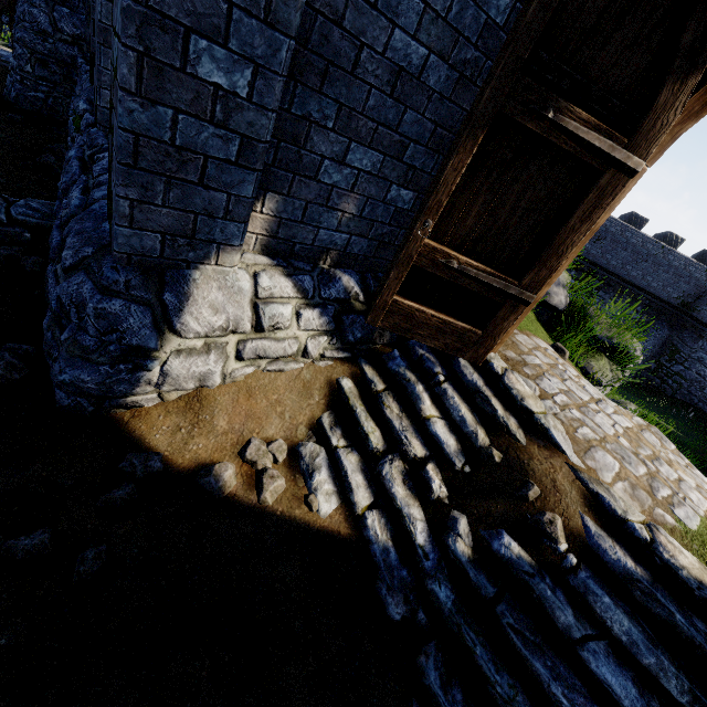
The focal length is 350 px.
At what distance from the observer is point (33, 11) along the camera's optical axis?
7.12 m

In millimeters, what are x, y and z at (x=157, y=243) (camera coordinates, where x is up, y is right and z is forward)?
(749, -1336, 2408)

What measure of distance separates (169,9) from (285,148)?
1025 millimetres

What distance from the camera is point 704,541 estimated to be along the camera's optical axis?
10.1 feet

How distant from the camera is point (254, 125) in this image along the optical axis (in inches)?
86.7

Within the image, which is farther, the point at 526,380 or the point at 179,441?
the point at 526,380

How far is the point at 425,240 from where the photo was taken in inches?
117

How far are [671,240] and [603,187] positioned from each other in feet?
99.5

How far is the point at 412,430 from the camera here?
11.4 feet

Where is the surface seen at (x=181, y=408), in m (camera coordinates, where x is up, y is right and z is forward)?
(-0.45, -1.41, 2.91)

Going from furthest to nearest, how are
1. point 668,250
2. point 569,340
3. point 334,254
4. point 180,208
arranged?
point 668,250, point 569,340, point 334,254, point 180,208

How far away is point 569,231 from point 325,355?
2.41 metres

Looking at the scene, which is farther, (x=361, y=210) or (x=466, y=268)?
(x=361, y=210)

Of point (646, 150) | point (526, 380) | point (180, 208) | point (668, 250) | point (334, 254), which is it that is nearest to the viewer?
point (180, 208)

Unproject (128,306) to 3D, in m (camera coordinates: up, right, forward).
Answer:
(0.32, -1.53, 2.41)

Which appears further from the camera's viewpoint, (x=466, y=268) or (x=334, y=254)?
(x=334, y=254)

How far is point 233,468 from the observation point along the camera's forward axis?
281 cm

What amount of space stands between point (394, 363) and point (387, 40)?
2.71m

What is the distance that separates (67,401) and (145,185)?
1619mm

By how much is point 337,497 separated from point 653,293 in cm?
2769

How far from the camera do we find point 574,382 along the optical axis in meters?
4.71

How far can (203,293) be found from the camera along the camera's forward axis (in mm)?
2684

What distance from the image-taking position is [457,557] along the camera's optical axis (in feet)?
8.89
